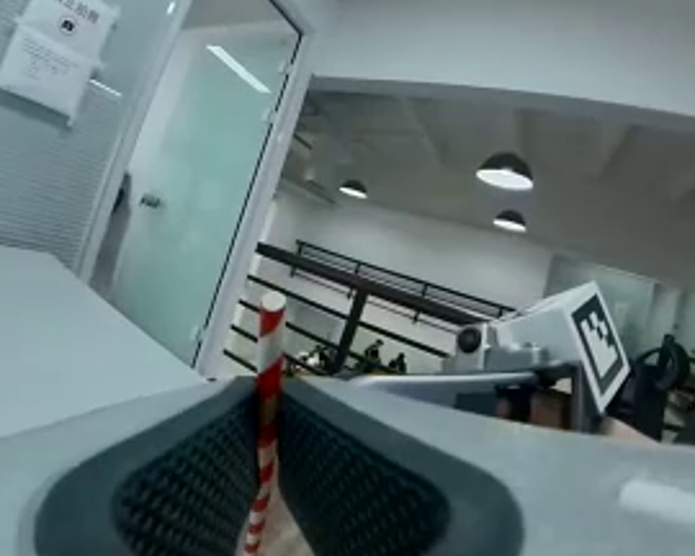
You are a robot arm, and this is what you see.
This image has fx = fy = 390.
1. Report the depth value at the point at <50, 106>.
Around 3.2 feet.
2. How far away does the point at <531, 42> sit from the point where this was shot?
About 6.0 feet.
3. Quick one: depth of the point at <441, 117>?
About 17.0 feet from the camera.
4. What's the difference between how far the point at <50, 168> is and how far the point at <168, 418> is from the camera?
About 3.3 feet further away.
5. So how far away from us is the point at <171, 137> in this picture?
Approximately 5.3 feet.
